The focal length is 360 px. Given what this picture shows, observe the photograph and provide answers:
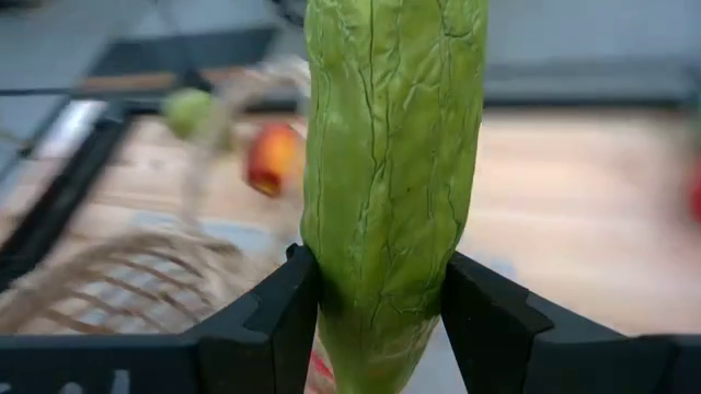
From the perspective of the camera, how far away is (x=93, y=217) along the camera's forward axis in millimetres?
515

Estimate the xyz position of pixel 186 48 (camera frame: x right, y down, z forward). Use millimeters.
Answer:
(-1077, -999, 2335)

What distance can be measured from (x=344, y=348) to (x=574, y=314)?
5.8 cm

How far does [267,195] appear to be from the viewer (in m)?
0.46

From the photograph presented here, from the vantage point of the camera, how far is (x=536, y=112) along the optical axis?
431 millimetres

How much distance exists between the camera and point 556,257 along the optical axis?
13.34 inches

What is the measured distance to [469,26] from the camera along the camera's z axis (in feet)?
0.24

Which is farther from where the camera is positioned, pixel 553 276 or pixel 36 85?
pixel 36 85

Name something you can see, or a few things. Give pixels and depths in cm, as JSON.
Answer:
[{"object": "long wrinkled green vegetable", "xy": [390, 142], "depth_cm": 7.5}]

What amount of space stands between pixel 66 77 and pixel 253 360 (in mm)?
3339

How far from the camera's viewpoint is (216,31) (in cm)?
235.9

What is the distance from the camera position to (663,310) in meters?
0.30

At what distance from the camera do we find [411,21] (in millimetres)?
68

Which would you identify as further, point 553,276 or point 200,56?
point 200,56

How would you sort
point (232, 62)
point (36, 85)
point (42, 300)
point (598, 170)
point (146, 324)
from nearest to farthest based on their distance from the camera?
point (42, 300) → point (146, 324) → point (598, 170) → point (232, 62) → point (36, 85)

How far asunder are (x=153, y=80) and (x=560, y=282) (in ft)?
8.25

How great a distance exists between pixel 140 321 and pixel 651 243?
0.47 meters

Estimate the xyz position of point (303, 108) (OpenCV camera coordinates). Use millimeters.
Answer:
(-65, -131, 513)
